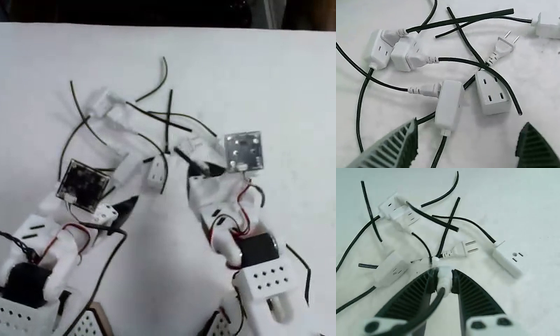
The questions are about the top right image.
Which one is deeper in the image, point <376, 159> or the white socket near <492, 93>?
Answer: The white socket near <492, 93>.
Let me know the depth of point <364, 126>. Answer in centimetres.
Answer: 25.7 cm.
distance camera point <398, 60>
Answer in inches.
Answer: 10.9 in.
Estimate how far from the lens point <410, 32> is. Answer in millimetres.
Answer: 293 mm.
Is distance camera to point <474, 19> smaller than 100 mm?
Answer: No.
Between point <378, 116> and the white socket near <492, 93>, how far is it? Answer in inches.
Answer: 5.3 in.
